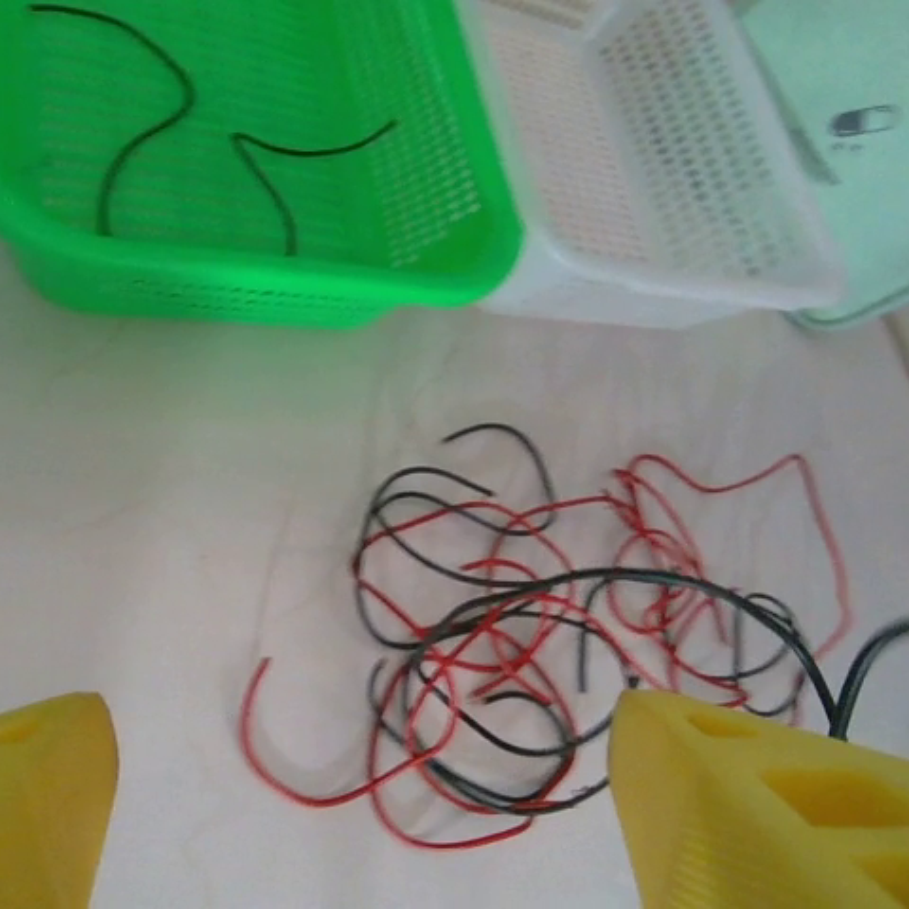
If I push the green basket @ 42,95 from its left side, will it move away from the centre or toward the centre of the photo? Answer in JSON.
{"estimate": "toward the centre"}
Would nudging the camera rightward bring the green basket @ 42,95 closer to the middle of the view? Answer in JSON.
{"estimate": "no"}
